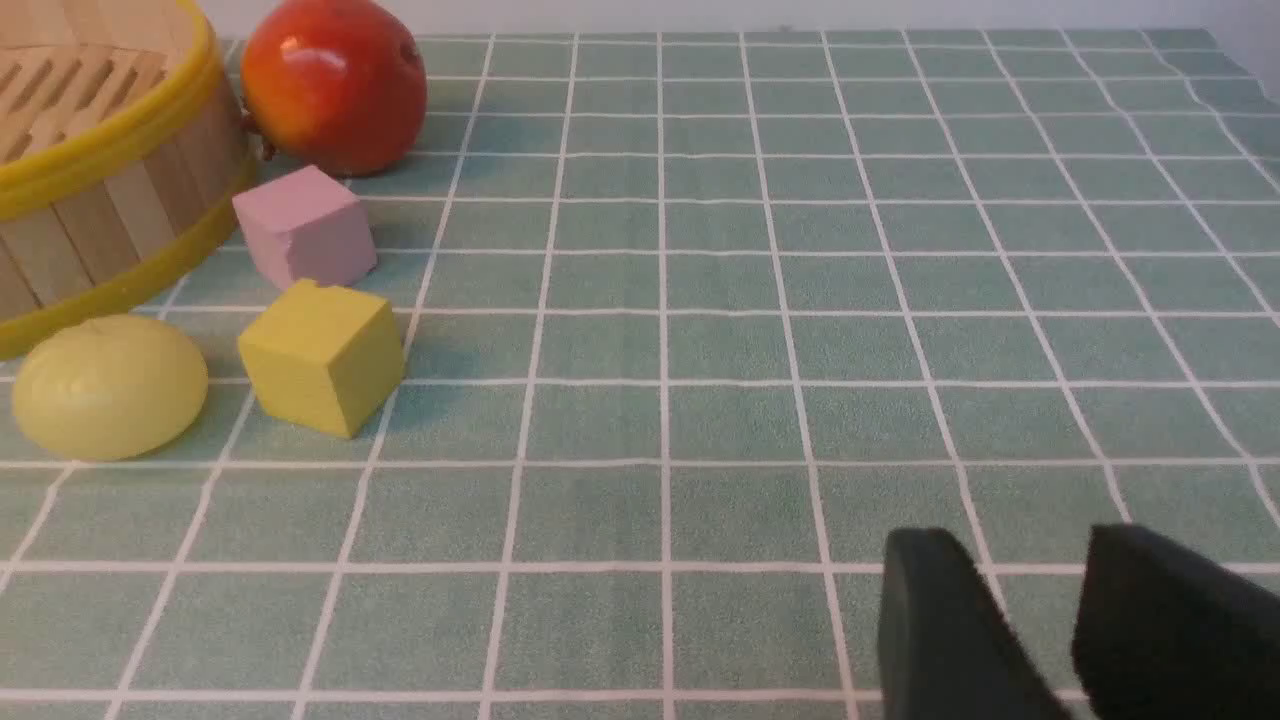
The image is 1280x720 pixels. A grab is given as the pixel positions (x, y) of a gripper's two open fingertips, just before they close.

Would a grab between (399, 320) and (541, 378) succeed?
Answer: No

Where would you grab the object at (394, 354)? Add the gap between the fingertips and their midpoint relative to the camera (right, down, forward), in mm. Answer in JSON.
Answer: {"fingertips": [[211, 438], [443, 324]], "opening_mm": 88, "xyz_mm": [-114, 0, 320]}

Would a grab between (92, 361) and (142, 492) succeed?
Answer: Yes

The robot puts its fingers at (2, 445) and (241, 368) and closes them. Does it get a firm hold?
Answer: Yes

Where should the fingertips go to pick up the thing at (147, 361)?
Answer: [[33, 479], [222, 356]]

